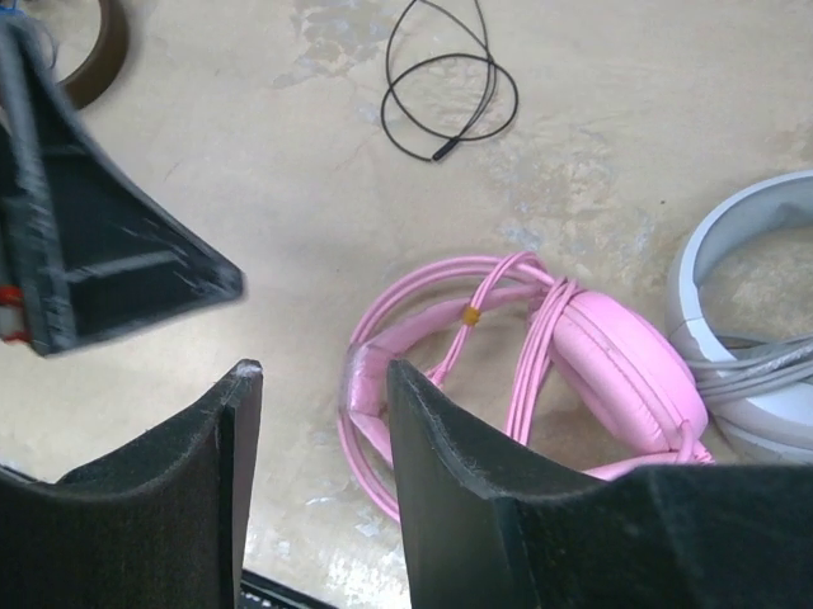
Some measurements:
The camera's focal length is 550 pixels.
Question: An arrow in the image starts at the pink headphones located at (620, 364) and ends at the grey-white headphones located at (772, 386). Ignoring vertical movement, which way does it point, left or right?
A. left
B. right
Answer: B.

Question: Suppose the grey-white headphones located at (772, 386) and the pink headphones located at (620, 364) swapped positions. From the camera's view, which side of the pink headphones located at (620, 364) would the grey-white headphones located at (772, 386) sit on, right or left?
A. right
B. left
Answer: B.

